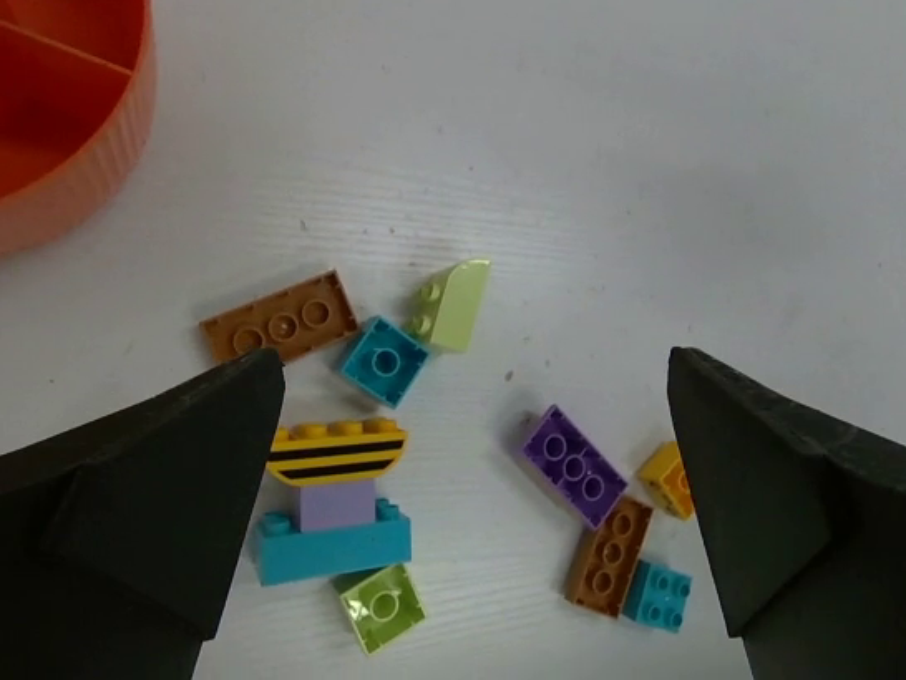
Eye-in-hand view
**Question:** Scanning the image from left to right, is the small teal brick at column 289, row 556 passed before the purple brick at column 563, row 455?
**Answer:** yes

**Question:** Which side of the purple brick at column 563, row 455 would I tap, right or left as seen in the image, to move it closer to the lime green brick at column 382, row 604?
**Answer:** right

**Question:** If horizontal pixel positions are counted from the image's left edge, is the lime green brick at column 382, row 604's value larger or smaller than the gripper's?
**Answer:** smaller

